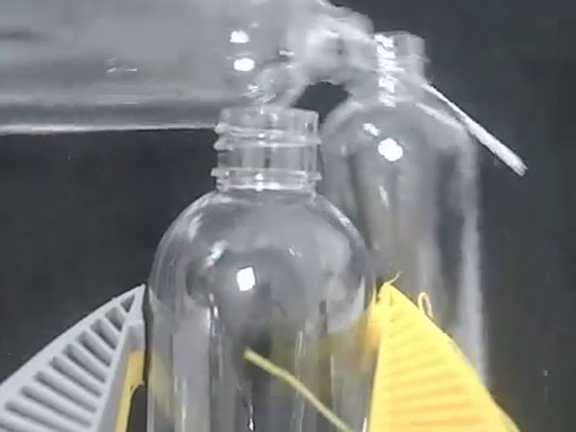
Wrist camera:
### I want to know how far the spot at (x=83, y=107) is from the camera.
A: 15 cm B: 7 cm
A: 15 cm

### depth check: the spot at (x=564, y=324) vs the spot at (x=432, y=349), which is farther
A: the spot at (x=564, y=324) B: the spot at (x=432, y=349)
A: the spot at (x=564, y=324)

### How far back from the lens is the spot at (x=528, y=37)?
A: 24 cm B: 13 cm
A: 24 cm

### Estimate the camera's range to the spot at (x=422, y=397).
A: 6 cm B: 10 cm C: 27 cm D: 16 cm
B: 10 cm

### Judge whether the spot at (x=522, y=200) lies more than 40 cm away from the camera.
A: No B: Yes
A: No

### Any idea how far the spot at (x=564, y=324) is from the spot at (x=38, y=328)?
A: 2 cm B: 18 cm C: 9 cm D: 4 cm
B: 18 cm

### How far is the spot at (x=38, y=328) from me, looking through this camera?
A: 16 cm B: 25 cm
A: 16 cm

